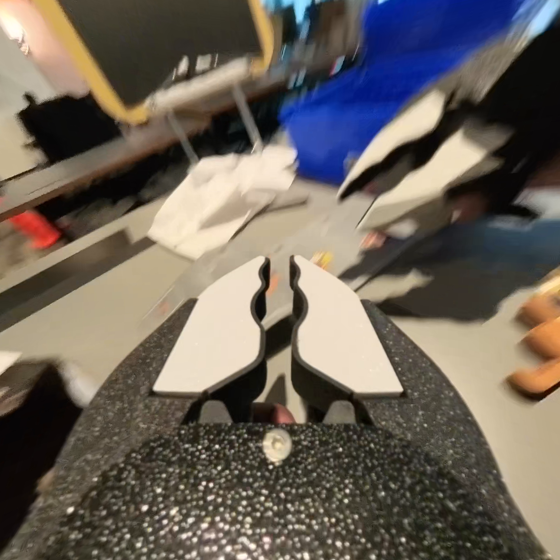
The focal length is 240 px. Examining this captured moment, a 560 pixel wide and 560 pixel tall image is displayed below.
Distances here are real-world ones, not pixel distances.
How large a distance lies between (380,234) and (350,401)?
10.25 inches

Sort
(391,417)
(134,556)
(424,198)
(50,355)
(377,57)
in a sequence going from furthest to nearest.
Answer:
(377,57) → (50,355) → (424,198) → (391,417) → (134,556)

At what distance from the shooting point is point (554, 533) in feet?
0.39

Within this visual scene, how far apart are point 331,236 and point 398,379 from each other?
25.5 centimetres

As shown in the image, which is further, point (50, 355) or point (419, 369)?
point (50, 355)

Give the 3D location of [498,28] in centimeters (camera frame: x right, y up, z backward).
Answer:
(39.4, 45.3, -43.3)

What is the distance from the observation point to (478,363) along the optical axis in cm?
17.5

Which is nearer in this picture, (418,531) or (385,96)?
(418,531)

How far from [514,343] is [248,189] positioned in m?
0.34

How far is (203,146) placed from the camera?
1.75m

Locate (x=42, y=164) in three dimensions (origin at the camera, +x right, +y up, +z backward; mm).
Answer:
(-2762, 1355, -2852)

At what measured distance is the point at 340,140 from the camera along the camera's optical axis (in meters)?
0.35

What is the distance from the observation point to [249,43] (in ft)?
1.49

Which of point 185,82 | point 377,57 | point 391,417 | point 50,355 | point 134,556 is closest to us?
point 134,556

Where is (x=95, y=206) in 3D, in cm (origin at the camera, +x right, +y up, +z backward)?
(-210.5, 84.2, -278.9)

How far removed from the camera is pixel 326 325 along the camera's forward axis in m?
0.08

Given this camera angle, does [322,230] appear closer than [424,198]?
No

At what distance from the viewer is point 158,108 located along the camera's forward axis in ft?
1.40

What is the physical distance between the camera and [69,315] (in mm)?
332

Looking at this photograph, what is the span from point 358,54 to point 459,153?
2.44m

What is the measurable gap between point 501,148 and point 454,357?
0.14 metres

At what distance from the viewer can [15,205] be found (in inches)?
47.51

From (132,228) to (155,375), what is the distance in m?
0.49
